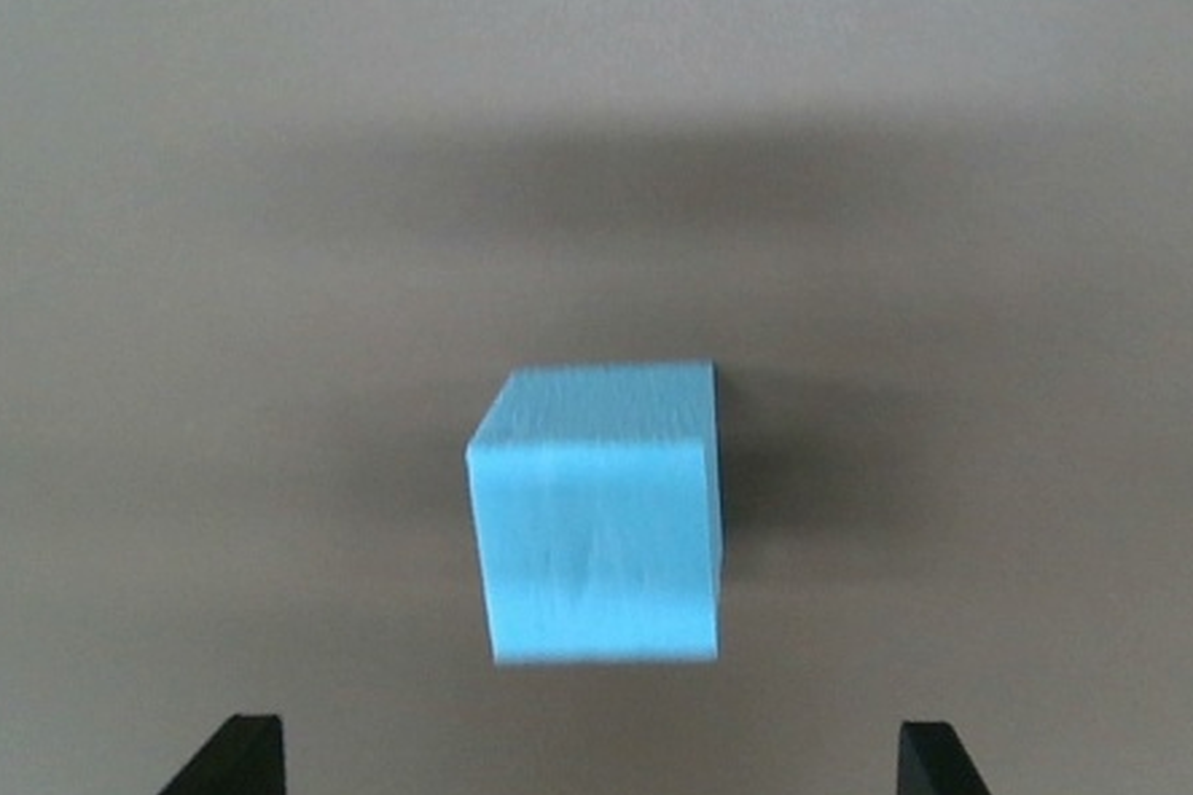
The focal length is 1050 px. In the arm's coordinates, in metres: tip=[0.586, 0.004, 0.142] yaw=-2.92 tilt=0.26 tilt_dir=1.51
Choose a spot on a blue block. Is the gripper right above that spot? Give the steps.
Blue block: at (595, 514)
Spot straight below the gripper: (649, 463)
Error right in the image ≈ -0.014 m
Error up in the image ≈ -0.014 m
Image right, in the arm's axes = (cos(yaw), sin(yaw)) = (cos(-2.92), sin(-2.92)) = (-0.976, -0.220)
Image up, in the arm's axes = (-sin(yaw), cos(yaw)) = (0.220, -0.976)
Move = error right * image right + error up * image up = -0.014 * (-0.976, -0.220) + (-0.014) * (0.220, -0.976) = (0.011, 0.017) m
New position = tip + move = (0.586, 0.004) + (0.011, 0.017) = (0.597, 0.021) m
Length of the move = sqrt(0.011^2 + 0.017^2) = 0.02025 m
Lined up (within 0.02 m)? 0.02025 >= 0.02, so no
